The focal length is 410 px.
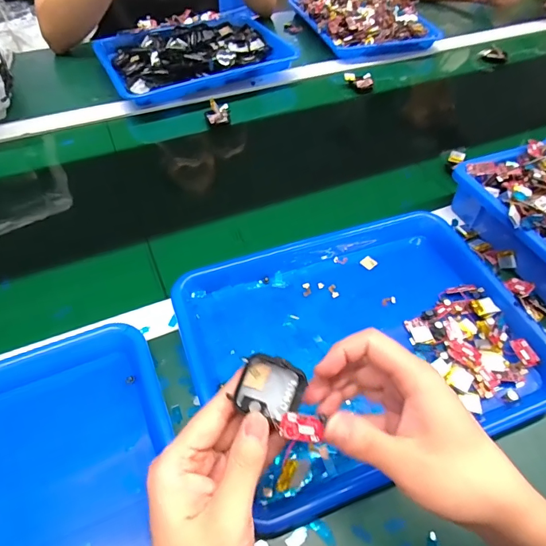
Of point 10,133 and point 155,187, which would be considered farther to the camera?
point 155,187

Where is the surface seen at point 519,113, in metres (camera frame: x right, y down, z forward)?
(0.886, -0.572, 1.469)

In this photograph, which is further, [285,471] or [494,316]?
[494,316]

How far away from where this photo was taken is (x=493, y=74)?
1.527m

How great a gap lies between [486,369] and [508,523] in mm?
191

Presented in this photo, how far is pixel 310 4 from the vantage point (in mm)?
847

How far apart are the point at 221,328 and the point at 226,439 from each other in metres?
0.169

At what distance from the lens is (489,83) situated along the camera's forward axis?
154.4cm

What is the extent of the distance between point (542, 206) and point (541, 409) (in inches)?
8.28

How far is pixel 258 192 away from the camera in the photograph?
189.9cm

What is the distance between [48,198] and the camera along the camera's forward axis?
736 mm

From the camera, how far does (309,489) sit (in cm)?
32.7

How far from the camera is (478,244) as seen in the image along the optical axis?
49.4cm

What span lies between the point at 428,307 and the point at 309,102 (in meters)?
0.509

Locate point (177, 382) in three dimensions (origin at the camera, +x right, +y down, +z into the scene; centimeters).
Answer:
(-9.0, 10.4, 38.7)

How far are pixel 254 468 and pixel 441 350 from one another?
24.6cm

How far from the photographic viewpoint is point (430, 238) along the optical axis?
0.488m

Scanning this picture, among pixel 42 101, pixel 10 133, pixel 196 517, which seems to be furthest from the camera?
pixel 42 101

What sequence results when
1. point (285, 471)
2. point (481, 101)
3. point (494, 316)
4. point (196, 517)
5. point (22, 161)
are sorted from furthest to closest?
point (481, 101) > point (22, 161) > point (494, 316) > point (285, 471) > point (196, 517)

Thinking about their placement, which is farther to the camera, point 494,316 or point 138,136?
point 138,136

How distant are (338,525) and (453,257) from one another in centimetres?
30.4

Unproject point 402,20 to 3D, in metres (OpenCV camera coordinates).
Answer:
(0.257, -0.501, 0.812)

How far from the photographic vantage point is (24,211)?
73.3cm
